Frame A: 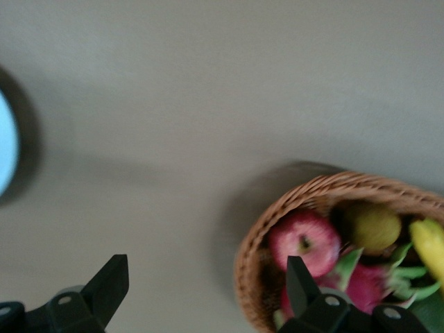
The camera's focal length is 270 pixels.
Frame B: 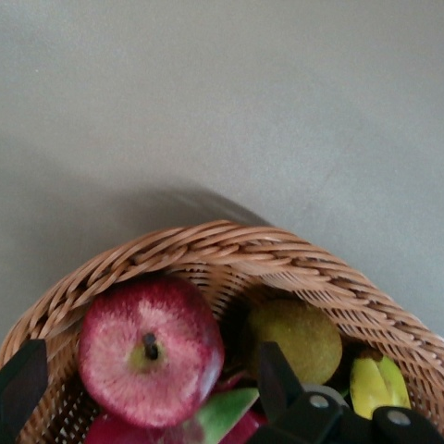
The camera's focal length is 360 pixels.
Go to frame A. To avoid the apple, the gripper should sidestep left.
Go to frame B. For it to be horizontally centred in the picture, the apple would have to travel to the right.
